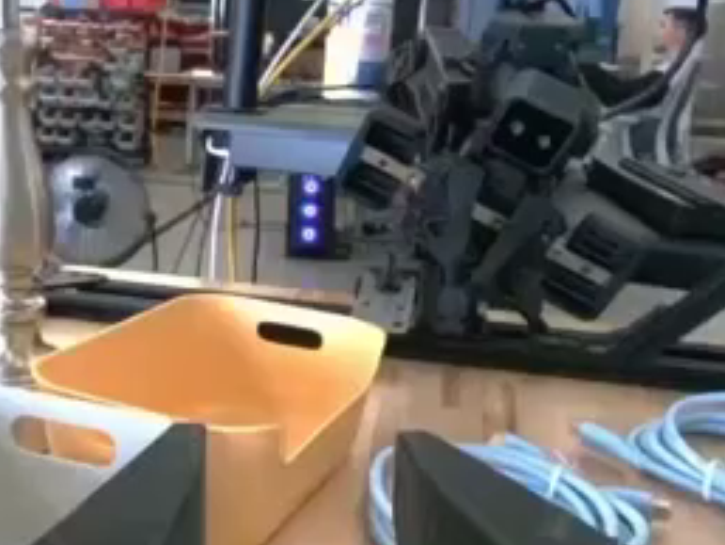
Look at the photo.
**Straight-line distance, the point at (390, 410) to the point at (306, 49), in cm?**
80.3 centimeters.

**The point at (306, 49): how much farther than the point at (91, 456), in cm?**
87.3 centimeters.

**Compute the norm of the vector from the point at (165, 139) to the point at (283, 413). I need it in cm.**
409.3 centimeters.

